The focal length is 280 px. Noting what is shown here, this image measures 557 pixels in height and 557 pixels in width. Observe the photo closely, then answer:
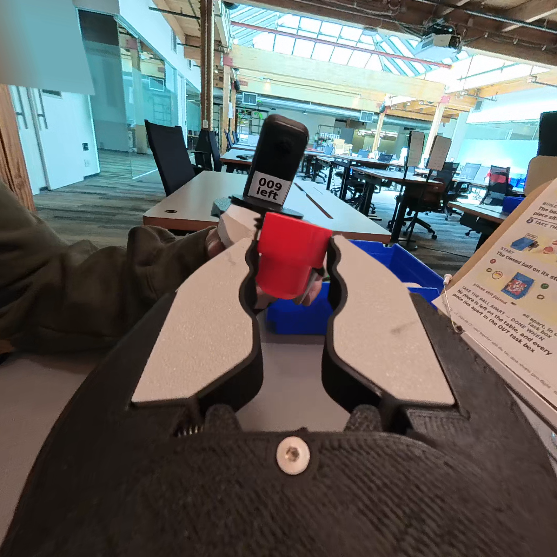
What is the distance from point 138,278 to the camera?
0.350 metres

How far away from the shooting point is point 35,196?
352.0 centimetres

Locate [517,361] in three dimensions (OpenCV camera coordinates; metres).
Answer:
(0.230, 0.078, 0.266)

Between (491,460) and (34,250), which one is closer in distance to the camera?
(491,460)

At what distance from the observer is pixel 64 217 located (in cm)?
296.5

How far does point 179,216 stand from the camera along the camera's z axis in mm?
830

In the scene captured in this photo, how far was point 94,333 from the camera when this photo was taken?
367mm

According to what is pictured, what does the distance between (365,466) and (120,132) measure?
6.078 metres

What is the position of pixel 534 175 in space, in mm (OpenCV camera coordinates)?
(1498, -610, 1532)

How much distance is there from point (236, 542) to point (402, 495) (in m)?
0.026

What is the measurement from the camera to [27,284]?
35.2 cm

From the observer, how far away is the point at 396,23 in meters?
4.220

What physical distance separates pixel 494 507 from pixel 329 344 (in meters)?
0.041

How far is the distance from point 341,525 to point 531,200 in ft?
1.435

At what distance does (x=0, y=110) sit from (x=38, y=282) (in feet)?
2.210

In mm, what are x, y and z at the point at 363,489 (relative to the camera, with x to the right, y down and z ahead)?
(14, 34, 48)

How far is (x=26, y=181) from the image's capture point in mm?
806

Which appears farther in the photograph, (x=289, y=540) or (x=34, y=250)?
(x=34, y=250)

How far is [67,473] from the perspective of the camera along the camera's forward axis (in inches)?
2.20

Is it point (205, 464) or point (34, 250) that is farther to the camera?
point (34, 250)

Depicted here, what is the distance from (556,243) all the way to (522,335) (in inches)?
4.31
